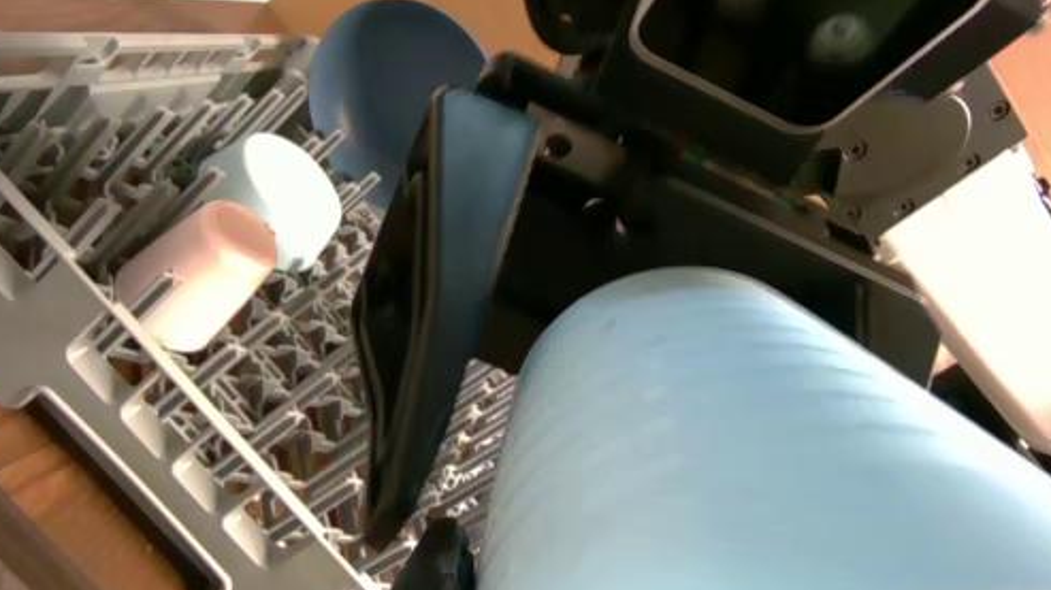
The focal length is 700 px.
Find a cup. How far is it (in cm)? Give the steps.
Pixel: (216, 252)
Opposite edges: (162, 233), (238, 308)
Apparent size = √((238 − 162)² + (308 − 233)²) = 107 px
Real size ≈ 6.4 cm
Depth = focal length × real size ÷ apparent size = 700 × 6.4 ÷ 107 = 41.9 cm
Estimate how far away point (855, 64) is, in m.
0.122
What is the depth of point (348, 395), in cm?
58.0
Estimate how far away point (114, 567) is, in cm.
36.9
